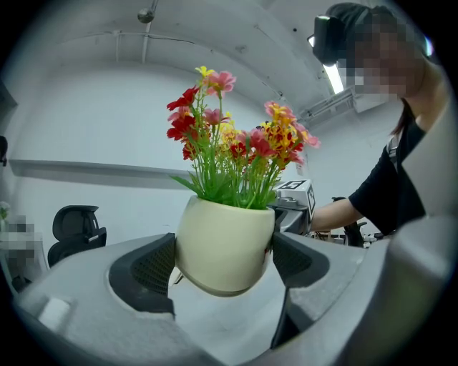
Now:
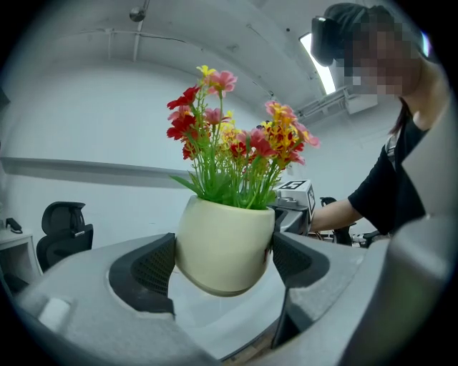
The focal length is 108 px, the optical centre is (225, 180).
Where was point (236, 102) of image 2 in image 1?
[243, 102]
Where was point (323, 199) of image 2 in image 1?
[334, 199]
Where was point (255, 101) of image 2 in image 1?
[263, 101]
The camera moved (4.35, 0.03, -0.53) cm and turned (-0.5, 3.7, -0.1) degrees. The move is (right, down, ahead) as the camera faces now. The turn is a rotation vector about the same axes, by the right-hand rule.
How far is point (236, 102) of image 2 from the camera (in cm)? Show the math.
Match in image 1: (243, 102)
Lens distortion: too large to triangulate
Depth ≈ 171.0 cm
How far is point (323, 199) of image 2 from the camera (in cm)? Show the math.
Match in image 1: (334, 199)
Lens distortion: too large to triangulate
Depth ≈ 105.8 cm
